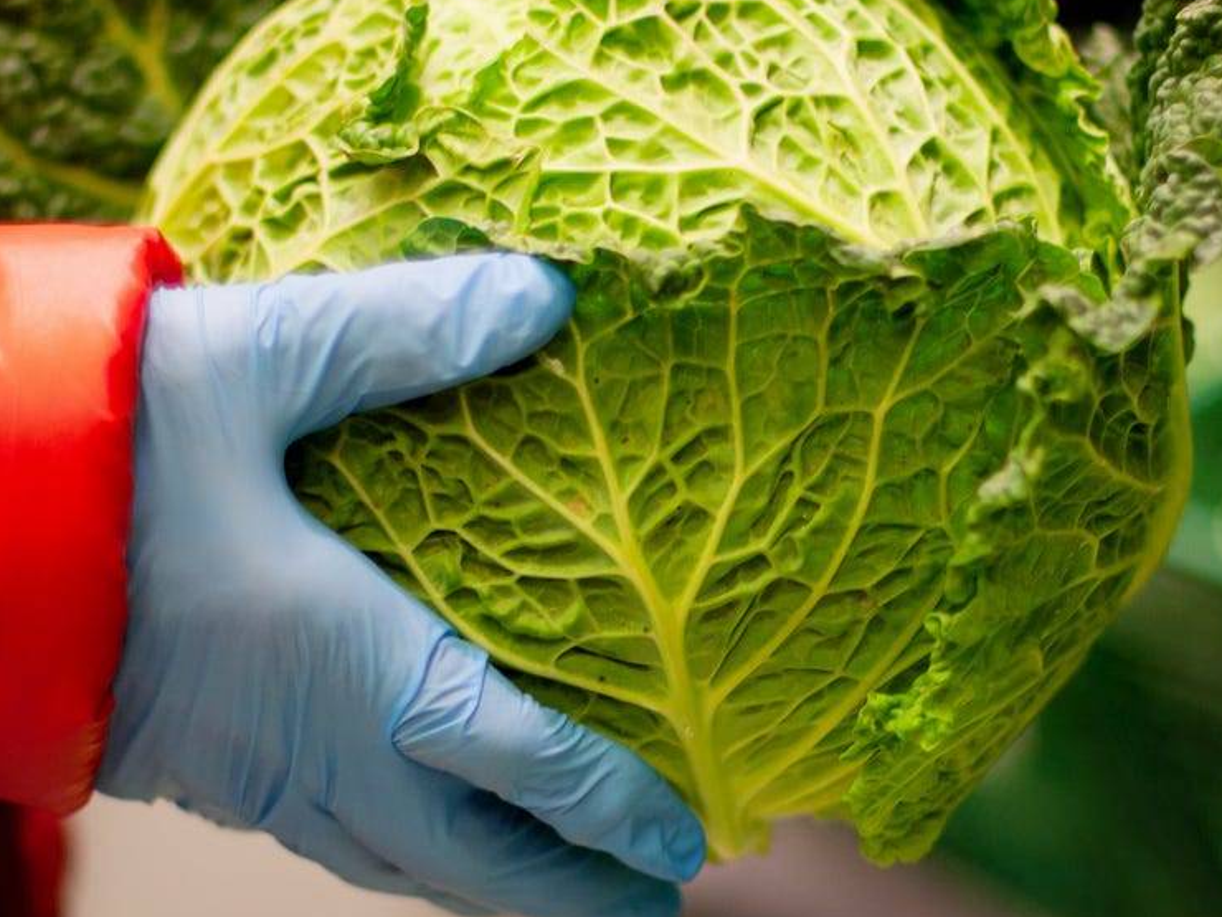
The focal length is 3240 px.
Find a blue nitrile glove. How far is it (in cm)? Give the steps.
Pixel: (347, 641)
Opposite edges: (198, 288), (489, 911)
Span in pixels = √((489 - 198)² + (911 - 288)²) = 688 px
True span ≈ 13.7 cm
Distance = focal length · true span / span in pixels = 3240 · 13.7 / 688 = 64.5 cm
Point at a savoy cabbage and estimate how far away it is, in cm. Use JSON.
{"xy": [709, 202], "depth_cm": 65.1}
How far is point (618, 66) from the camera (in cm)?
65.9
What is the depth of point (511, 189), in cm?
65.2
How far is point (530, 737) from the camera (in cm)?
64.8
